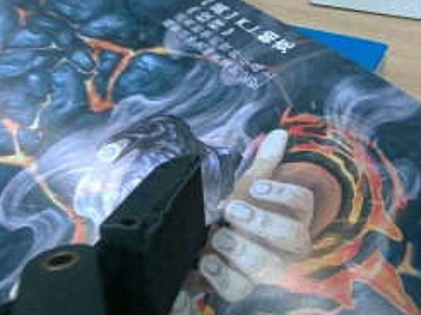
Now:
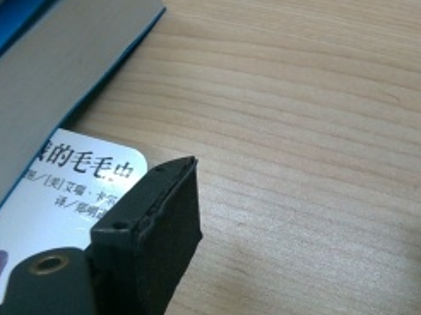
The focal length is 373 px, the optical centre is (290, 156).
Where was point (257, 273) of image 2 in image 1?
out of view
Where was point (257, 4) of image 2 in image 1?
out of view
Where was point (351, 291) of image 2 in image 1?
out of view
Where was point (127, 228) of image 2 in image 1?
on the gripper
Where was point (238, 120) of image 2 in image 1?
out of view
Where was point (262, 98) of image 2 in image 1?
out of view
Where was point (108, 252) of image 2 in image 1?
on the gripper
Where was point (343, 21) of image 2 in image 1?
out of view
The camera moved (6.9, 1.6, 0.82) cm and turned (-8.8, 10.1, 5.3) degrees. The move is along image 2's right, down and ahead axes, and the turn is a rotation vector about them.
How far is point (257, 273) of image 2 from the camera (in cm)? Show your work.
Same point in image 1: out of view, so can't triangulate
Estimated depth ~ 11.7 cm
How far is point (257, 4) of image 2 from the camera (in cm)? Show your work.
Same point in image 1: out of view, so can't triangulate
Estimated depth ~ 17.4 cm
